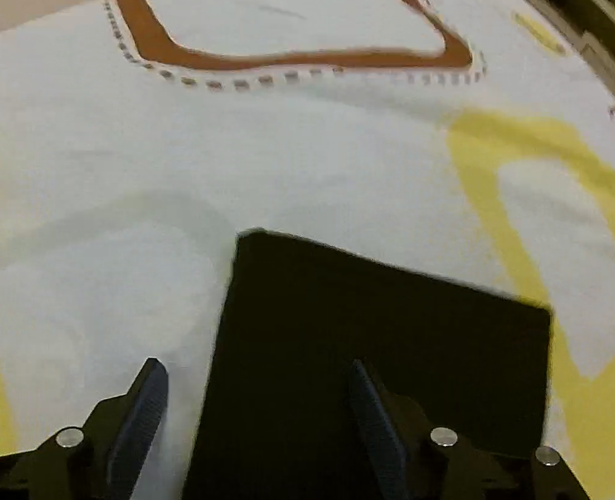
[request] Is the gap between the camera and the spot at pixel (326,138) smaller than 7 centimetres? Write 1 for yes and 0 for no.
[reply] 0
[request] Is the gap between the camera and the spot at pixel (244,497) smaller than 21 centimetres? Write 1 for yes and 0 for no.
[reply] 1
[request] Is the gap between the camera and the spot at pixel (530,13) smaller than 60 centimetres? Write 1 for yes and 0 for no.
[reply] 1
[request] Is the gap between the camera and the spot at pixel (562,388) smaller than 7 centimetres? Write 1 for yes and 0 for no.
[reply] 0
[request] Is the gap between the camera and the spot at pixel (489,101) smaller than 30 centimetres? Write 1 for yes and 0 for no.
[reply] 1
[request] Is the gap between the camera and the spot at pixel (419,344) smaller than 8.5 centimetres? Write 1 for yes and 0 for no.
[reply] 0
